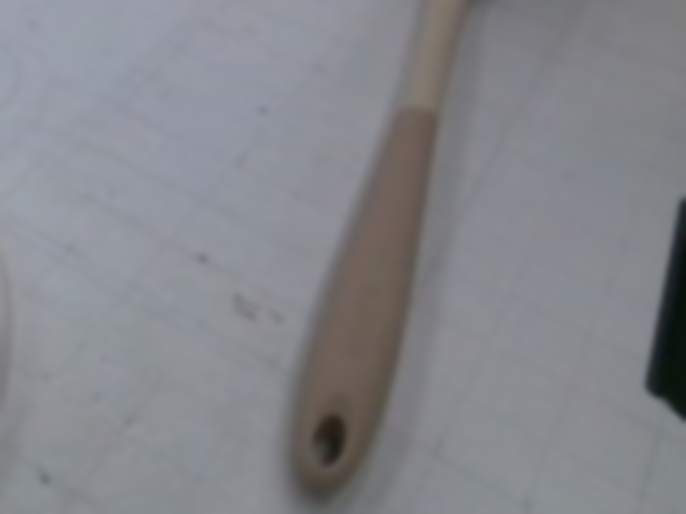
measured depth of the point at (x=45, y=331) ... 23 centimetres
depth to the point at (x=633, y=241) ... 29 centimetres
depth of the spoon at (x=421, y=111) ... 29 centimetres
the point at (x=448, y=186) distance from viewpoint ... 29 centimetres
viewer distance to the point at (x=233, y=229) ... 27 centimetres
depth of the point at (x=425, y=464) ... 23 centimetres
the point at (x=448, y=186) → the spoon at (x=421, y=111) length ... 3 centimetres
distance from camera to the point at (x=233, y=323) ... 24 centimetres
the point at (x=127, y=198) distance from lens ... 26 centimetres
